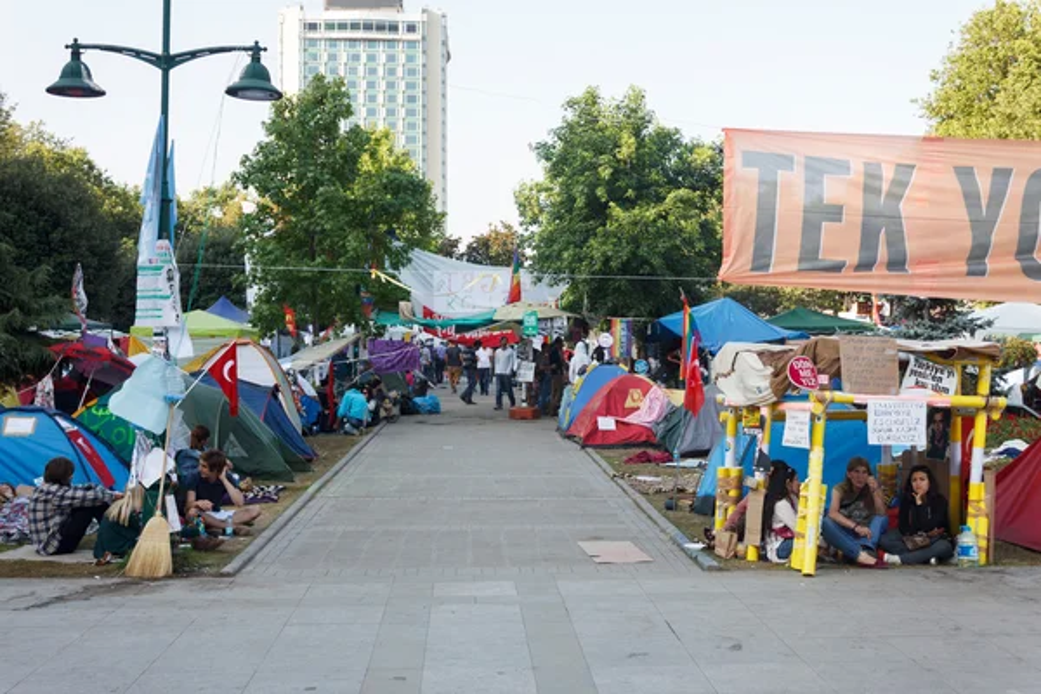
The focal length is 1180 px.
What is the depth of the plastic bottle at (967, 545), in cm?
1123.4
